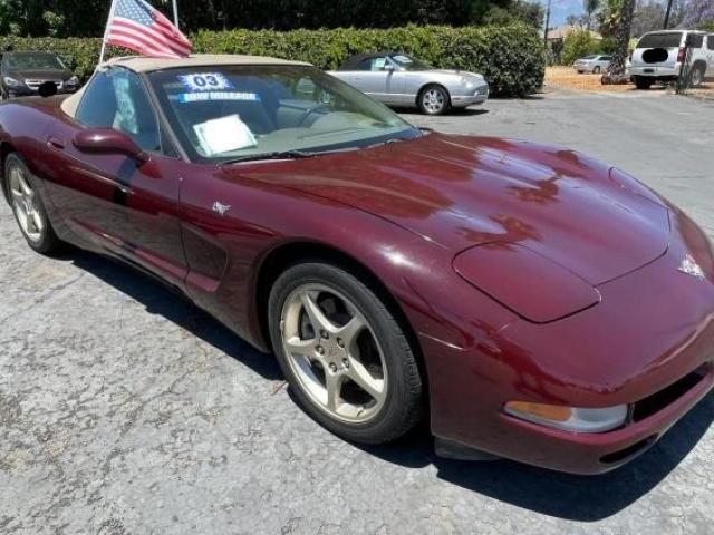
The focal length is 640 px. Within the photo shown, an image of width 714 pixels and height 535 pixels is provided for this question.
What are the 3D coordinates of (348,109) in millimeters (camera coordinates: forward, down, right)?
(3480, -858, -45)

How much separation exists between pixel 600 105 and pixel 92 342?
1460cm

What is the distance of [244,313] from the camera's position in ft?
8.32

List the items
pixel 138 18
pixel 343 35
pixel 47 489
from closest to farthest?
pixel 47 489 → pixel 138 18 → pixel 343 35

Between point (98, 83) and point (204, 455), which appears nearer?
point (204, 455)

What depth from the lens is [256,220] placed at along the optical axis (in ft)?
7.75

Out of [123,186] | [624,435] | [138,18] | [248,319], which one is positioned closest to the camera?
[624,435]

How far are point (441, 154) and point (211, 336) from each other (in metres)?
1.43

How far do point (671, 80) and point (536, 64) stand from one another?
19.1 feet

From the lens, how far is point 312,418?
2.50 metres

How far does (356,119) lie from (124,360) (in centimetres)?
168

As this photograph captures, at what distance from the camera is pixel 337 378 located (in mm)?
2318

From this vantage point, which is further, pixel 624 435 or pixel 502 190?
pixel 502 190

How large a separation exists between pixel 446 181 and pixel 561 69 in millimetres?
46321

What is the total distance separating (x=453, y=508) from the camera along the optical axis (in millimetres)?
2037

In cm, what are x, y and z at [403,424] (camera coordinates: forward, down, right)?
(211, 52, 15)

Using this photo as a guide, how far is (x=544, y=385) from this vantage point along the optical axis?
175 centimetres

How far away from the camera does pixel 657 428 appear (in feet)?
6.11

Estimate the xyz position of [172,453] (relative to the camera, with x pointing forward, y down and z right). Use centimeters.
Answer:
(232, 67, -67)

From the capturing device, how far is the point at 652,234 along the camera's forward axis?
239 cm

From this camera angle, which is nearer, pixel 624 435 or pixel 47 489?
pixel 624 435

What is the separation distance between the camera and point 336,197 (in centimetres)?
227

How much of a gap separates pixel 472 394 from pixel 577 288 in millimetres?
461
